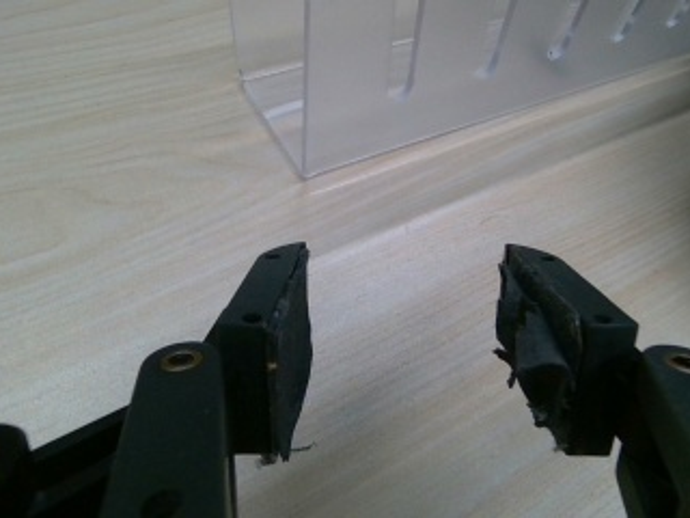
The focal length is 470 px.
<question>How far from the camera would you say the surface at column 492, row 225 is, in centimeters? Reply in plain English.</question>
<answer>In camera coordinates, the surface at column 492, row 225 has a depth of 18.0 cm.</answer>
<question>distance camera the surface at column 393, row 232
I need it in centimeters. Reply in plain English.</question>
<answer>The distance between the lens and the surface at column 393, row 232 is 17.5 cm.</answer>
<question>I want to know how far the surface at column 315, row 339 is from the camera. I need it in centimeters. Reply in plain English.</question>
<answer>In camera coordinates, the surface at column 315, row 339 has a depth of 14.9 cm.</answer>
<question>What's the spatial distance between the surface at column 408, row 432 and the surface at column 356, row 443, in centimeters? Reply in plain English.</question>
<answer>The surface at column 408, row 432 and the surface at column 356, row 443 are 1.5 cm apart.</answer>
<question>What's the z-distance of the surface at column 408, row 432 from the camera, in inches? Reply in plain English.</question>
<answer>The surface at column 408, row 432 appears at a camera distance of 5.3 in.</answer>
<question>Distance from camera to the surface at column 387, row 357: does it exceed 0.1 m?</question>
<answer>yes</answer>
